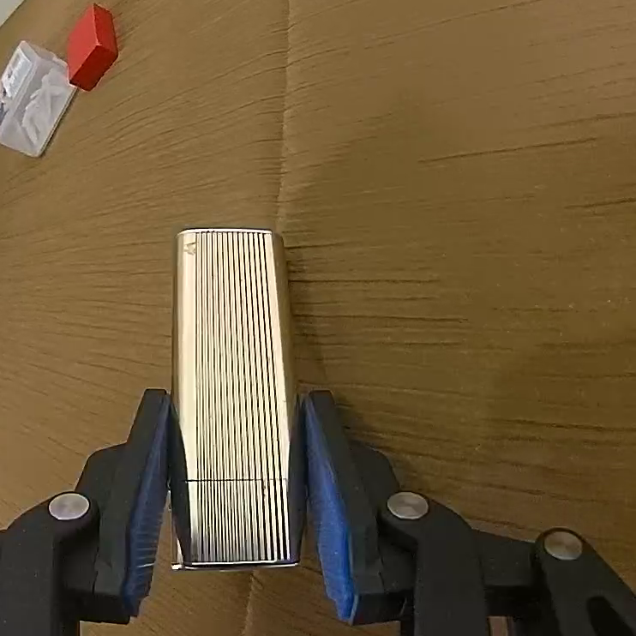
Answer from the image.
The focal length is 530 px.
<question>camera to the small red box distance pls</question>
<answer>Around 28.2 centimetres.</answer>
<question>the ribbed silver metal case, width</question>
<answer>Around 2.8 centimetres.</answer>
